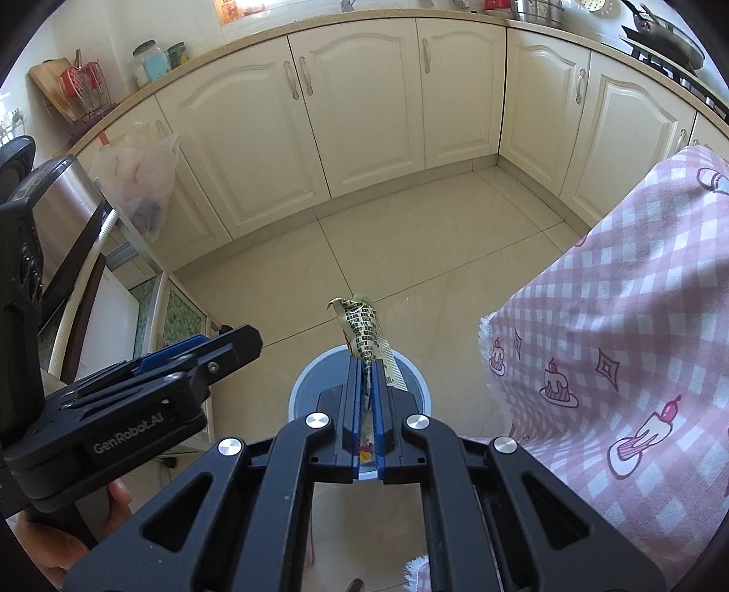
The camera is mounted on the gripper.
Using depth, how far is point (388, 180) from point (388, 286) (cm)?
About 49 cm, straight-line.
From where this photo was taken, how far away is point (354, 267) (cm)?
96 cm or so.
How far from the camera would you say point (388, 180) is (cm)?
Approximately 110 cm.
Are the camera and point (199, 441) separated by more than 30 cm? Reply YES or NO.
YES
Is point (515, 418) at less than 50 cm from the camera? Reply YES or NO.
YES
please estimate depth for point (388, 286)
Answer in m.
Close to 0.90 m.
